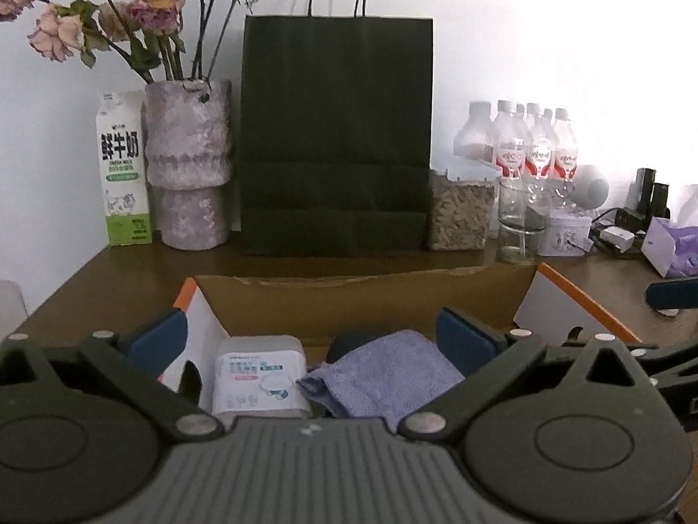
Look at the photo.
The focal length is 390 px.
[request] Measured lengthwise in real life, which is shorter, the dark paper bag at (x=336, y=136) or the milk carton at (x=125, y=173)?
[reply] the milk carton
[request] On the image's horizontal axis, does the milk carton at (x=125, y=173) fall left or right of the open cardboard box at (x=363, y=298)?
[reply] left
[request] Going by the photo, to move the purple cloth at (x=389, y=374) to where the milk carton at (x=125, y=173) is, would you go right or left?
[reply] left
[request] To reach the open cardboard box at (x=363, y=298), which vertical direction in the picture must the dark paper bag at (x=336, y=136) travel?
[reply] down
[request] In relation to the milk carton at (x=125, y=173), is the white wipes pack at (x=259, y=374) right or left in the image?
[reply] right
